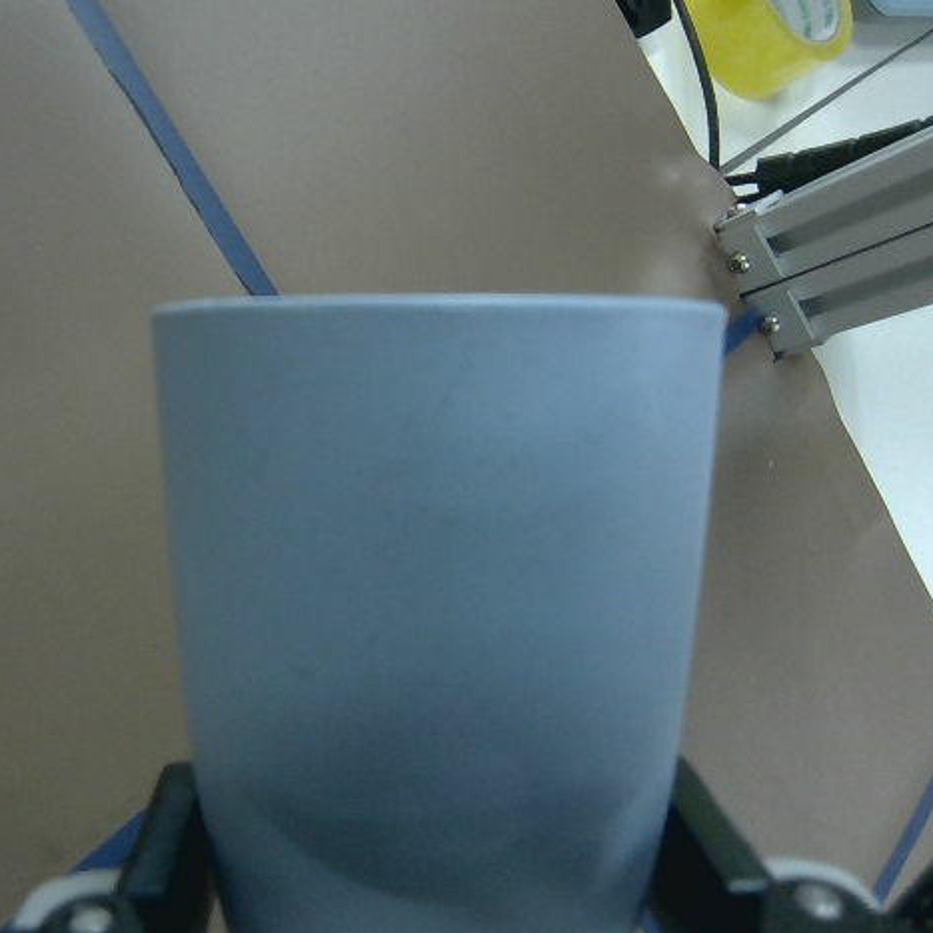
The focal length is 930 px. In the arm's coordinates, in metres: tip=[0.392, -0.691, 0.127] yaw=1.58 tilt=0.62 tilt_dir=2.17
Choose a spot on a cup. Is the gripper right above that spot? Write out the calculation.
Cup: at (438, 498)
Spot straight below the gripper: (420, 800)
Gap right in the picture ≈ -0.039 m
Gap up in the picture ≈ 0.039 m
Picture right, in the arm's axes = (cos(yaw), sin(yaw)) = (cos(1.58), sin(1.58)) = (-0.009, 1.000)
Picture up, in the arm's axes = (-sin(yaw), cos(yaw)) = (-1.000, -0.009)
Move = gap right × picture right + gap up × picture up = -0.039 × (-0.009, 1.000) + 0.039 × (-1.000, -0.009) = (-0.039, -0.039) m
New position = tip + move = (0.392, -0.691) + (-0.039, -0.039) = (0.353, -0.730) m
Distance to move = √((-0.039)² + (-0.039)²) = 0.055 m
Lined up (within 0.02 m)? 0.055 ≥ 0.02, so no
